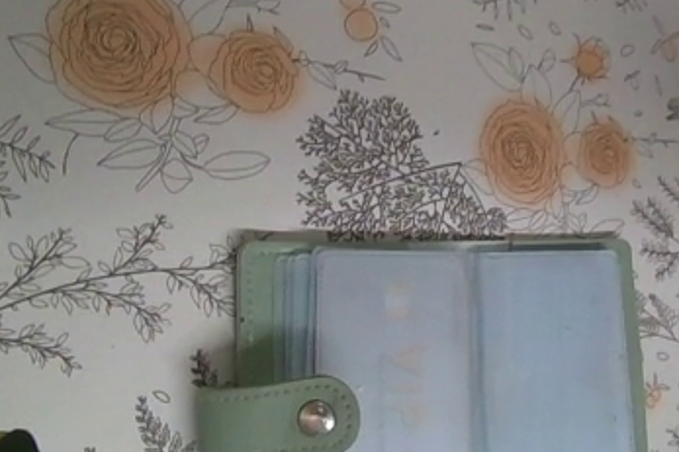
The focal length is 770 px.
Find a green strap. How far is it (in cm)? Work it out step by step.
Pixel: (249, 427)
Endpoints: (198, 430), (358, 414)
Span in the image = √((358 − 198)² + (430 − 414)²) = 161 px
Actual span ≈ 4.4 cm
Depth = focal length × actual span ÷ span in the image = 770 × 4.4 ÷ 161 = 21.0 cm
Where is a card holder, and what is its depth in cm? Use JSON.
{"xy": [474, 370], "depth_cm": 25.2}
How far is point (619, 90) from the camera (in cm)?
31.6
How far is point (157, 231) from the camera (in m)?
0.218
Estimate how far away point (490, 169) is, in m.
0.278
